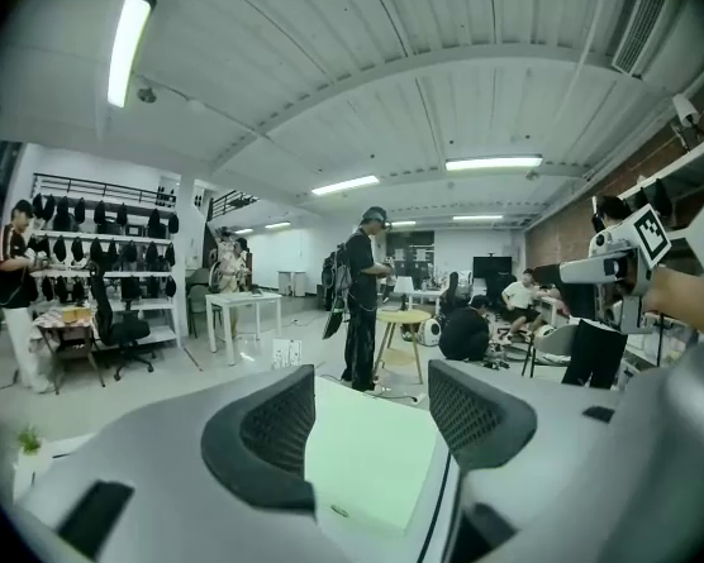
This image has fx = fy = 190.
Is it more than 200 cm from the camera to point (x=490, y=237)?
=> yes
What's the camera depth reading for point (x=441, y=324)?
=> 292 cm
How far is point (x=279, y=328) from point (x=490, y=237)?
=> 505 cm
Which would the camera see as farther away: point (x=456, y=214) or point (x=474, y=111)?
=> point (x=456, y=214)
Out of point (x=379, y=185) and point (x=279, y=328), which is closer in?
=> point (x=279, y=328)
